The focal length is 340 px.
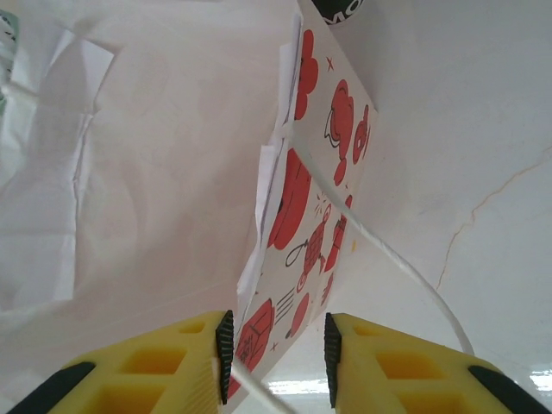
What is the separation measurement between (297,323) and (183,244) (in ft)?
0.395

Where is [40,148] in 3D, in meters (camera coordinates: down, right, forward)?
(-0.030, -0.122, 0.175)

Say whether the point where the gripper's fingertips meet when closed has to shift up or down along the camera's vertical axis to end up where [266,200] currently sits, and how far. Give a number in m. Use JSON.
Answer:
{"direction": "up", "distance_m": 0.036}

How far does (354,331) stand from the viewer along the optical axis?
79mm

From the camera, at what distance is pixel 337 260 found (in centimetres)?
34.0

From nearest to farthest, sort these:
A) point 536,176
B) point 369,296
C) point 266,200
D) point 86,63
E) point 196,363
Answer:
point 196,363, point 266,200, point 86,63, point 536,176, point 369,296

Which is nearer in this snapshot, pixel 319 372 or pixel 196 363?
pixel 196 363

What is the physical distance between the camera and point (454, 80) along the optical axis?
1.003 feet

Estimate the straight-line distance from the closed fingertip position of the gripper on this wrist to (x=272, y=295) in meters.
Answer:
0.092

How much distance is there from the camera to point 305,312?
0.275 metres

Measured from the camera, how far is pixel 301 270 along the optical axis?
0.227 meters

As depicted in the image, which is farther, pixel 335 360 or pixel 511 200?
pixel 511 200

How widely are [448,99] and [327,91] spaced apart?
188 millimetres

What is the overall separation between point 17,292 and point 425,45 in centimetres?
36.8

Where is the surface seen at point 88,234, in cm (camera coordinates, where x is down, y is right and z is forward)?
(1.7, -11.7, 21.2)

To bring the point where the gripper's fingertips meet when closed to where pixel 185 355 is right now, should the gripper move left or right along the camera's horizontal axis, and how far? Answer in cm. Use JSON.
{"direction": "left", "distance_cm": 2.0}

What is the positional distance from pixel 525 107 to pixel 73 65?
0.334 metres

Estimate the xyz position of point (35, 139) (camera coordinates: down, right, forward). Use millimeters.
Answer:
(-35, -122, 171)

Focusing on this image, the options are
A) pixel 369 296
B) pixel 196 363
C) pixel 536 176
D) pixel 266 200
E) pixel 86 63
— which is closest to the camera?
pixel 196 363

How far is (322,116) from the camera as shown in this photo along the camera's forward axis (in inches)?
7.00

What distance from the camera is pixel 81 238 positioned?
0.208m

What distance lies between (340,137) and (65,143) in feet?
0.534

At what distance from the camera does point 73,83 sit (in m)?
0.175

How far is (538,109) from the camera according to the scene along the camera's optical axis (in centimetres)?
28.0

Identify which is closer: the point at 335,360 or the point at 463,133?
the point at 335,360

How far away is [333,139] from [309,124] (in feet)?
0.160

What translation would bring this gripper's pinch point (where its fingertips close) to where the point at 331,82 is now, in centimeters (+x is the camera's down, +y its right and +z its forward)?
(-10.0, 2.9, 8.7)
